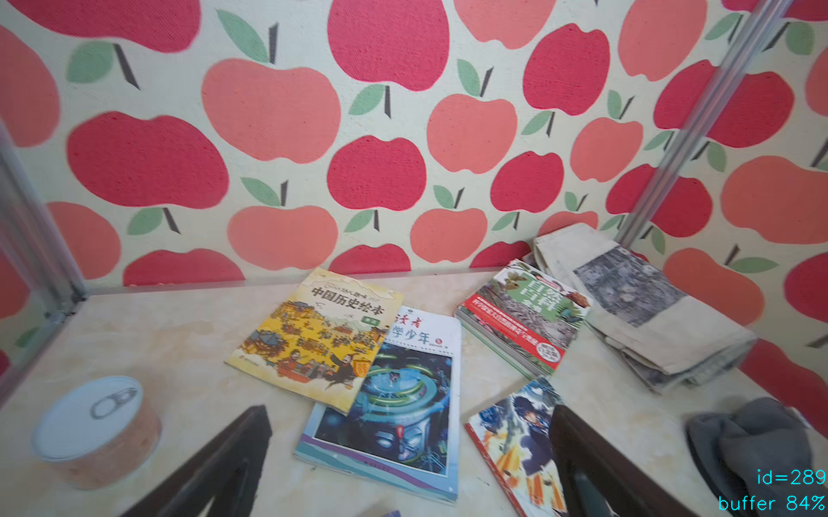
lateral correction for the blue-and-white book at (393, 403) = left
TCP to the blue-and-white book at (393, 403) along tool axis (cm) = 20
